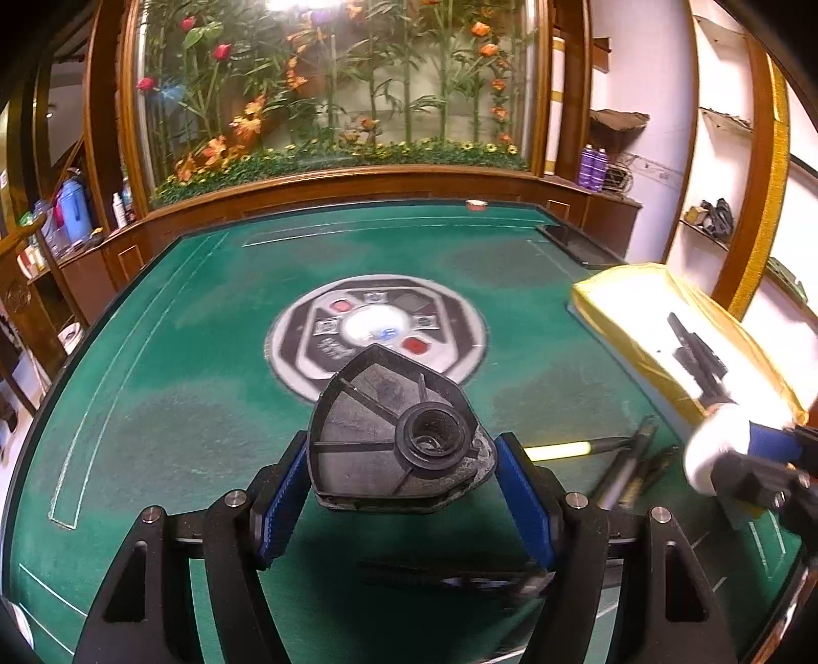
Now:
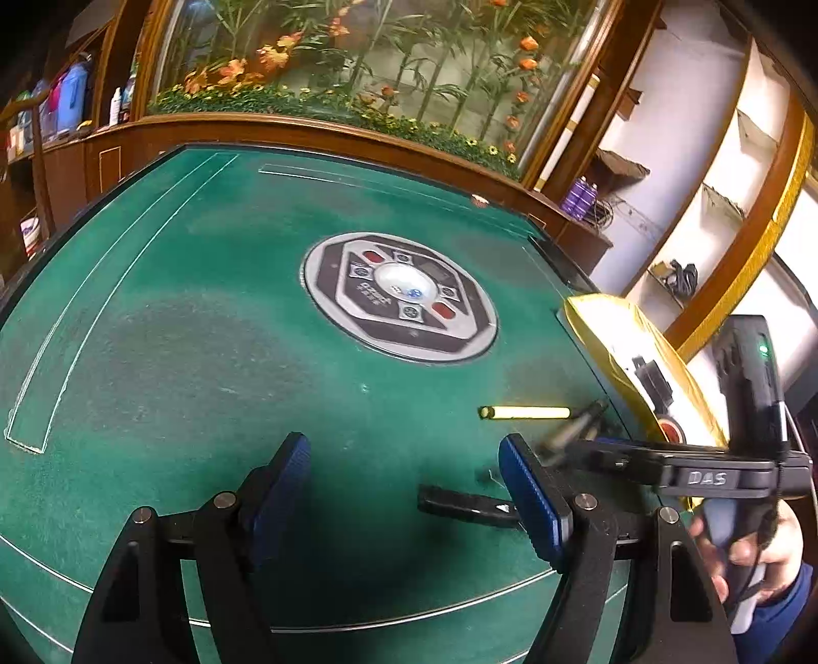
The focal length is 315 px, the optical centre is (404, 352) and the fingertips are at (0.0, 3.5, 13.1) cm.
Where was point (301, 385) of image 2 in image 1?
[255, 460]
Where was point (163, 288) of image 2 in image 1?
[155, 385]
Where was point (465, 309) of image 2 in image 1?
[443, 336]
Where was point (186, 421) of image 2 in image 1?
[167, 500]
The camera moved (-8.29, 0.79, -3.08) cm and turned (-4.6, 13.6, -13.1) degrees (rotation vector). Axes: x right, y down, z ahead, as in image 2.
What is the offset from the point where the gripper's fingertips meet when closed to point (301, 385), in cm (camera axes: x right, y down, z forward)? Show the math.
In image 1: (255, 460)
Lens distortion: too large to triangulate
Estimated depth ~ 18.2 cm
Right of the camera ~ -6.2 cm
Down from the camera ~ 2.0 cm
Offset = (right, down, depth) - fingertips = (-6.2, 2.0, 18.2) - (0.0, 3.5, 13.1) = (-6.2, -1.5, 5.1) cm
Between the fingers? no
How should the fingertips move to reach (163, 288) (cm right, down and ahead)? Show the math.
In image 1: (155, 385)
Lens distortion: too large to triangulate
Estimated depth ~ 18.8 cm
Right of the camera ~ -18.7 cm
Down from the camera ~ -5.0 cm
Offset = (right, down, depth) - fingertips = (-18.7, -5.0, 18.8) - (0.0, 3.5, 13.1) = (-18.7, -8.5, 5.7) cm
Between the fingers? no
